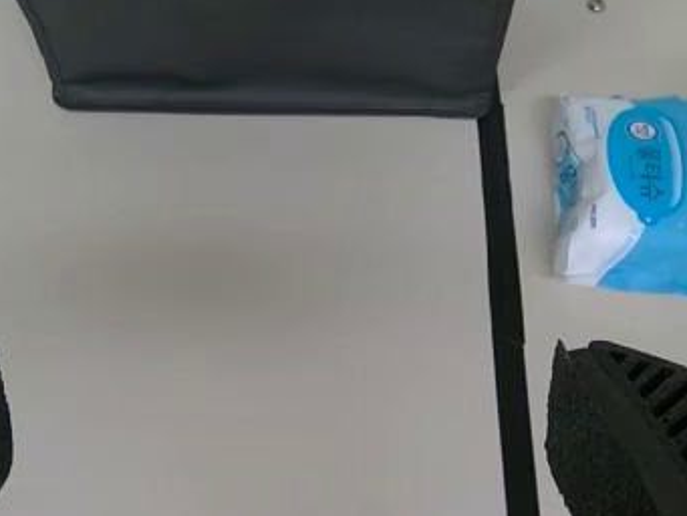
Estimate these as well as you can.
Give me the direct distance from the black strip at (512, 339) to point (557, 119). (Unit: inches) Spell it out.
Answer: six inches
Would you say the black strip at (512, 339) lies more than 28 inches from where the camera is? Yes or no?
Answer: no
How much distance separates the camera from point (557, 119)? (Unit: inches) Spell it out.
Answer: twenty inches
